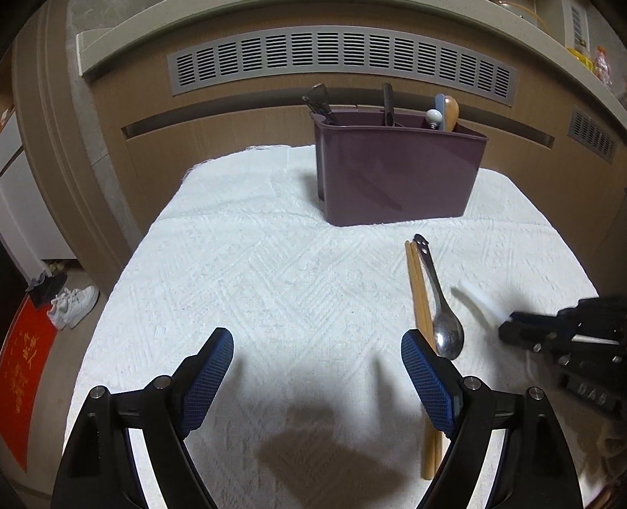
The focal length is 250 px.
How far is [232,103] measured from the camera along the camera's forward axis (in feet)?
1.116

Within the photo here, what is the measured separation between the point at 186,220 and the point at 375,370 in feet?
0.869

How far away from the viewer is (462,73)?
0.268 metres

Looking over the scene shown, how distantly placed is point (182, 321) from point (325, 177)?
180 millimetres

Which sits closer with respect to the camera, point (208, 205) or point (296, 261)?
point (296, 261)

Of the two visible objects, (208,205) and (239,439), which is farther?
(208,205)

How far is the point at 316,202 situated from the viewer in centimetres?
29.0

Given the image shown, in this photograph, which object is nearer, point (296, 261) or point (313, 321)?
point (313, 321)

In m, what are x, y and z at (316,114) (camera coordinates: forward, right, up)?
(0.228, 0.002, 0.144)

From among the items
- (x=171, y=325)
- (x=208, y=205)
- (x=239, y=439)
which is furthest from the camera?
(x=208, y=205)

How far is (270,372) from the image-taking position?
0.495 feet

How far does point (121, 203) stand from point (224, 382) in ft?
1.682

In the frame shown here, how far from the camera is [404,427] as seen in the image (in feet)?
0.387

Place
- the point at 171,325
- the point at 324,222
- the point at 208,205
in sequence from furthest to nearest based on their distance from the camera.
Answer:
the point at 208,205 → the point at 324,222 → the point at 171,325

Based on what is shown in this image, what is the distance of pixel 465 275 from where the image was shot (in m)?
0.204

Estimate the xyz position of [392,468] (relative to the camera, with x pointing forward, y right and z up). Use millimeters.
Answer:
(99, 45, -123)

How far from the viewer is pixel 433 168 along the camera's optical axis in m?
0.220

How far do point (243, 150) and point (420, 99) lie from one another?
310 millimetres

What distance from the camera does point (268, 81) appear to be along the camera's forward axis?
1.019 ft

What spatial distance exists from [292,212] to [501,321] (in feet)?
0.785

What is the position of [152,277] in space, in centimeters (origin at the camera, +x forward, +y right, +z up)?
(21.5, -16.3, -2.2)

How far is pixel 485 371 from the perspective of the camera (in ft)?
0.446

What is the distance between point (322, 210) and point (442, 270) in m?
0.144
